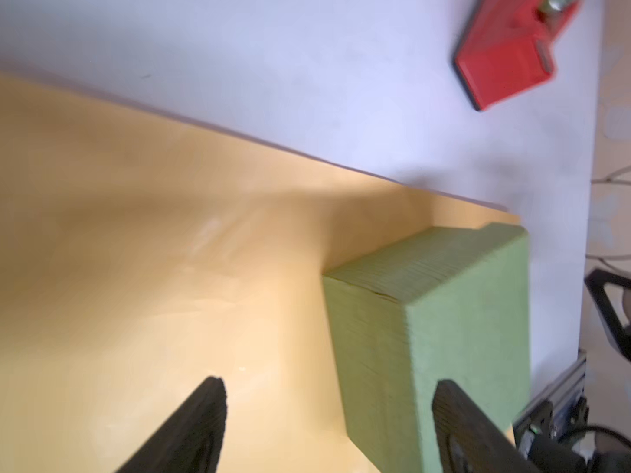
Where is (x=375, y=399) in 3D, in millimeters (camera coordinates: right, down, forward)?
(37, 91, 172)

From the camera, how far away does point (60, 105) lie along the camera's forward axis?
0.396ft

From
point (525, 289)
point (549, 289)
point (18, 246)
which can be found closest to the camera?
point (18, 246)

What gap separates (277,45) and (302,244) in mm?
110

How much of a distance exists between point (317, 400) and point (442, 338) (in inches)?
3.96

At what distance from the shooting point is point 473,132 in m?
0.28

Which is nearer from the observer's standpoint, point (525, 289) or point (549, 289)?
point (525, 289)

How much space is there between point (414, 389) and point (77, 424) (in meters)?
0.15

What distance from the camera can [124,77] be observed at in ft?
0.43

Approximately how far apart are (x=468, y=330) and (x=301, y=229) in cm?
11.2

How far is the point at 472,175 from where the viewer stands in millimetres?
285

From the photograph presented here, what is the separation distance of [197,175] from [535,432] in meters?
0.52

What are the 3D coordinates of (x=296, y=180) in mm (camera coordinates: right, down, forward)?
(-11, -32, 179)

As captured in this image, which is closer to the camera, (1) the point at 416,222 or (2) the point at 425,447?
(2) the point at 425,447

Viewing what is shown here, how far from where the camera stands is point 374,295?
0.15 metres

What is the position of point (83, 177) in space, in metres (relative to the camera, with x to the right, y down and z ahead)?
(-0.096, -0.023, 0.126)

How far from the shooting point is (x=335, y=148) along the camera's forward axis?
0.635 ft

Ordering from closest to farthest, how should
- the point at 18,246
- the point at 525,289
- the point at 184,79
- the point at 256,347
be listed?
1. the point at 18,246
2. the point at 184,79
3. the point at 256,347
4. the point at 525,289

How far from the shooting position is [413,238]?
229 mm

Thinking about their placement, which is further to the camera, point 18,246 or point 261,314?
point 261,314

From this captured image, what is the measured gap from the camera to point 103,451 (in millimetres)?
138

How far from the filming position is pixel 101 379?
0.14 metres

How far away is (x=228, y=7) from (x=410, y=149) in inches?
6.07
